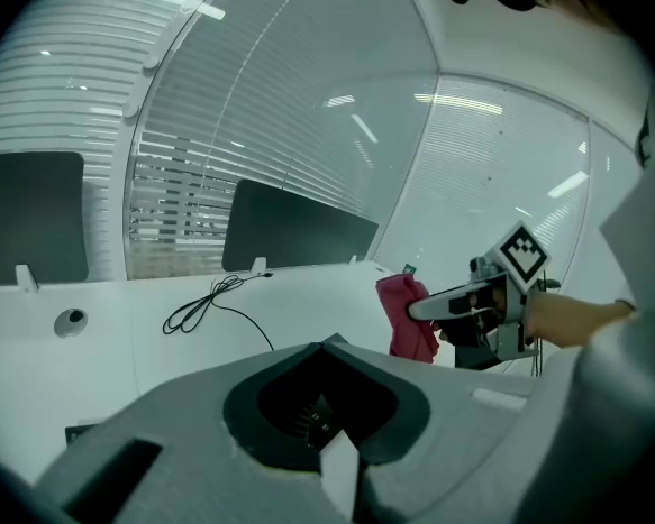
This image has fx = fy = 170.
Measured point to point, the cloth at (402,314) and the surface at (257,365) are 20.1 centimetres apart.
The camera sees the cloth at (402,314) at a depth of 21.4 centimetres.
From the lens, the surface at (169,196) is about 25.6 centimetres away.
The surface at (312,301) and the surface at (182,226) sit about 37.4 centimetres from each other.
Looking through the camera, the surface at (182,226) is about 30.1 centimetres away.
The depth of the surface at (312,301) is 45.8 centimetres.
